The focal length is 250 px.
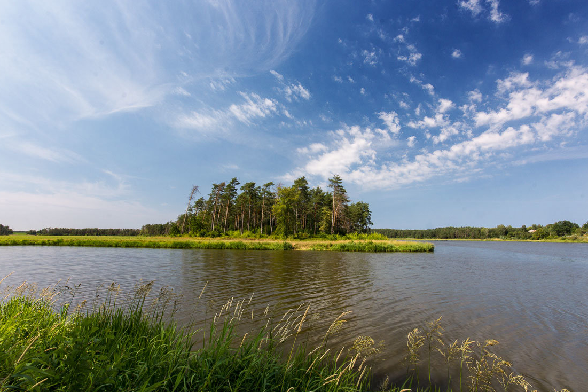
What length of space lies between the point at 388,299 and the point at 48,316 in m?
13.5

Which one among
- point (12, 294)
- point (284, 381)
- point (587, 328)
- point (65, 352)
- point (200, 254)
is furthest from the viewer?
point (200, 254)

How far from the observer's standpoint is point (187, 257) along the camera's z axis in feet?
108

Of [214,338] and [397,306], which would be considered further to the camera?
[397,306]

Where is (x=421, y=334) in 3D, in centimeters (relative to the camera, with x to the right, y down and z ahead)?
(478, 523, 913)

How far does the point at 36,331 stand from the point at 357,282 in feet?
55.4

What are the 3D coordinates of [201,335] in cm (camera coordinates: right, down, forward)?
(-299, 464, 832)

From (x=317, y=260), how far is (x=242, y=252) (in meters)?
15.3

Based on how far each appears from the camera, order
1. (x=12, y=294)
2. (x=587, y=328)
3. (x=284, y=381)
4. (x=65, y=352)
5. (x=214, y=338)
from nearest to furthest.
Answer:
1. (x=65, y=352)
2. (x=284, y=381)
3. (x=214, y=338)
4. (x=587, y=328)
5. (x=12, y=294)

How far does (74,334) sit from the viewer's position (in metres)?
3.54

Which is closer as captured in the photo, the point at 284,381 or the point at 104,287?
the point at 284,381

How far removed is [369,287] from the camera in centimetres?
1662

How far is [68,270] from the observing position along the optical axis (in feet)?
71.6

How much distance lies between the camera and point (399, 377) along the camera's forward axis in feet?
20.0

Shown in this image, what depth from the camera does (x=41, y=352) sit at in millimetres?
3555

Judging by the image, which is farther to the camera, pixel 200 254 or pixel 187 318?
pixel 200 254

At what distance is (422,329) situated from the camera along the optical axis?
933 cm

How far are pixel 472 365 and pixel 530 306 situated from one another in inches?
370

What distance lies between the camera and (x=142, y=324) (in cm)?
556

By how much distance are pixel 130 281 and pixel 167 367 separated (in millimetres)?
16666

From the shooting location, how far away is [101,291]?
561 inches

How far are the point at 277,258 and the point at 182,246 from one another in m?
25.9

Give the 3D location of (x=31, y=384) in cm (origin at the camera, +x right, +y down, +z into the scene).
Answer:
(-298, 218, 299)
